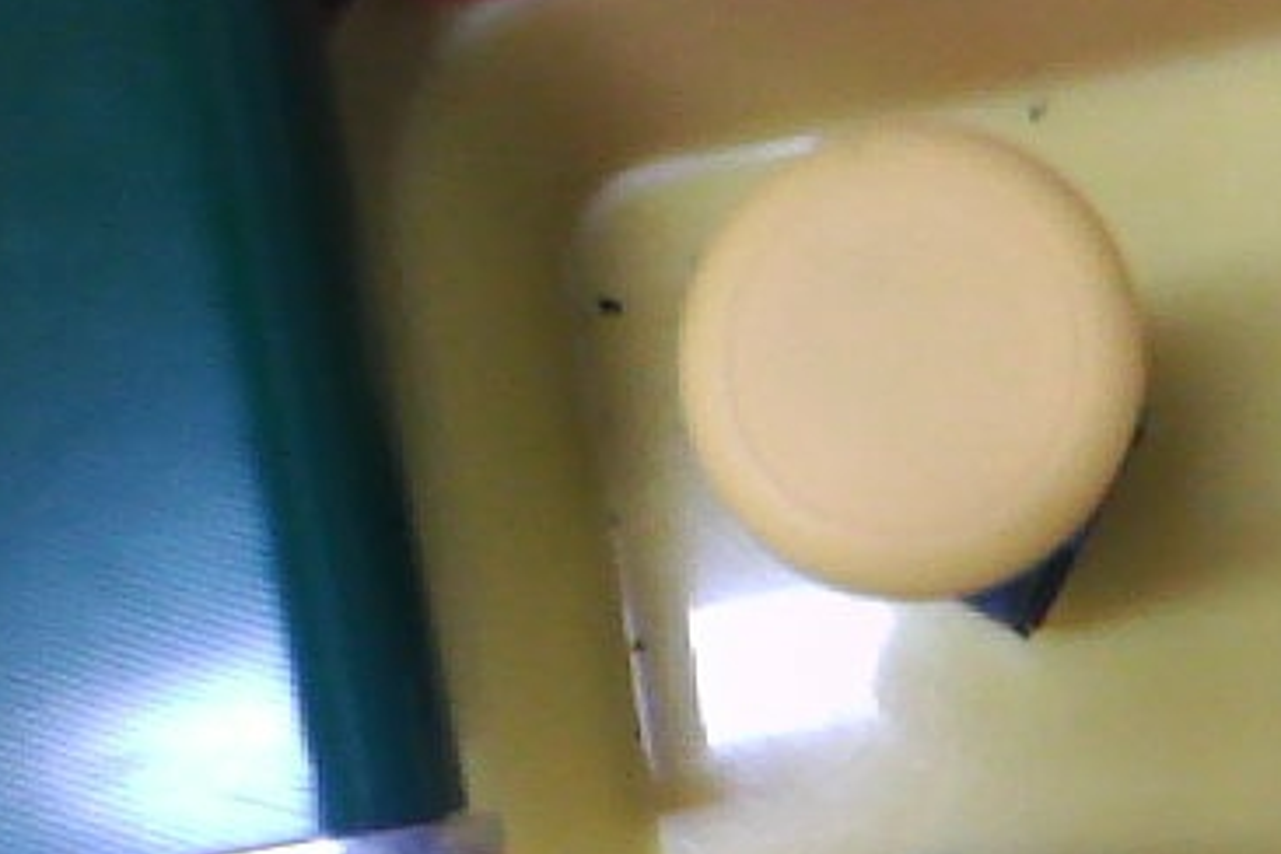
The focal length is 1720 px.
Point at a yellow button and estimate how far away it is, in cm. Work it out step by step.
Position in the image: (908, 334)
Endpoints: (750, 197), (1079, 526)
Size in pixels = sqrt((1079 - 750)^2 + (526 - 197)^2) = 465 px
Actual size ≈ 4.0 cm
Depth = focal length * actual size / size in pixels = 1720 * 4.0 / 465 = 14.8 cm
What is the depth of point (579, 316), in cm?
22.2
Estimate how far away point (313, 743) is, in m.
0.158
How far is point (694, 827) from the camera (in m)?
0.225
